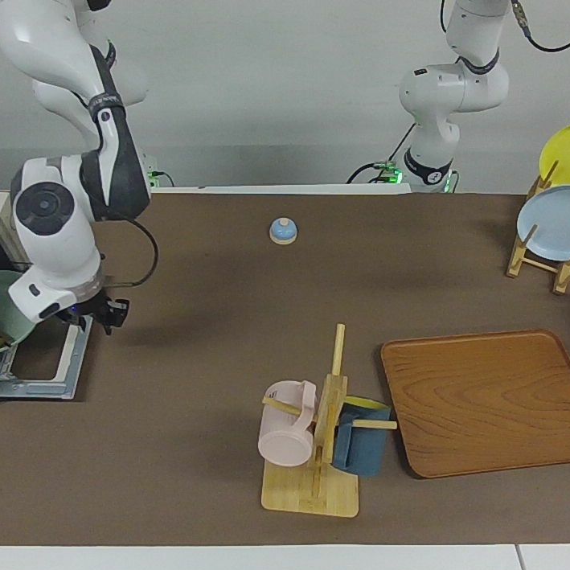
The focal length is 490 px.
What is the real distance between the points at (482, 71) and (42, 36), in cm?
88.0
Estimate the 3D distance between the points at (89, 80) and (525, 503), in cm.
94.8
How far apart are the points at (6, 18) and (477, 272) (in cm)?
98.5
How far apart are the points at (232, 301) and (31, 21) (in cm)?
59.7
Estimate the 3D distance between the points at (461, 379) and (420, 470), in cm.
20.1
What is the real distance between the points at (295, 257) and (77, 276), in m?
0.558
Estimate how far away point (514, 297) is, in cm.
106.7
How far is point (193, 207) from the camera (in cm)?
121.4
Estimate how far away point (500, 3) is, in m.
0.954
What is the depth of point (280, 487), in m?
0.824
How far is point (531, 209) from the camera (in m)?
1.078
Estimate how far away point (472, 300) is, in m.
1.061
